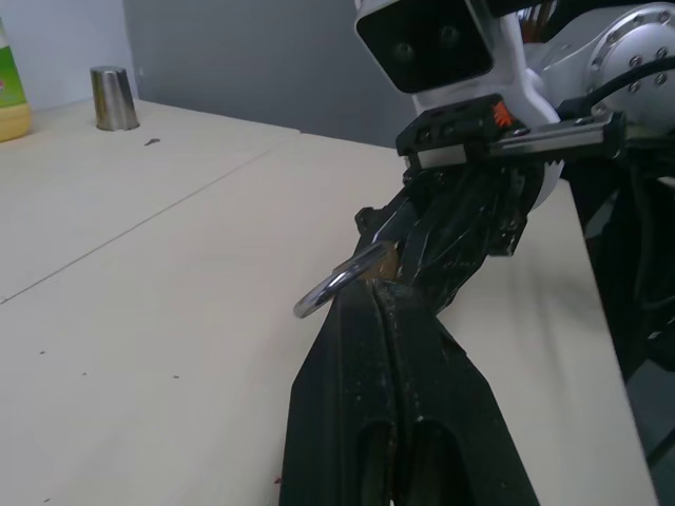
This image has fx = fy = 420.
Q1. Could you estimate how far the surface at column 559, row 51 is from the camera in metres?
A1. 0.212m.

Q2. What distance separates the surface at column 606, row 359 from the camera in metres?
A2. 0.259m.

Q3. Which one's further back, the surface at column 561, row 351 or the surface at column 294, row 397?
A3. The surface at column 561, row 351.

